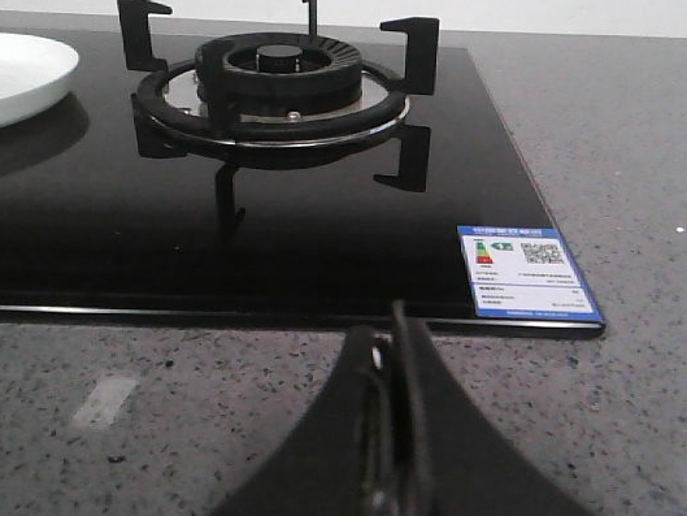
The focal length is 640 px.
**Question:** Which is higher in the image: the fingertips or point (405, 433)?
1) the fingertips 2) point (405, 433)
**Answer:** 1)

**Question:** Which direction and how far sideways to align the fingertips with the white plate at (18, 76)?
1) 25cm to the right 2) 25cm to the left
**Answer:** 2)

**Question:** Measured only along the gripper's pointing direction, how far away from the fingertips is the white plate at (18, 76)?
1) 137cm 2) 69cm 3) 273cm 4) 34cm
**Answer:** 4)

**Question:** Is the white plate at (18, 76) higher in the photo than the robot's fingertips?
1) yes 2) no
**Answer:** 1)

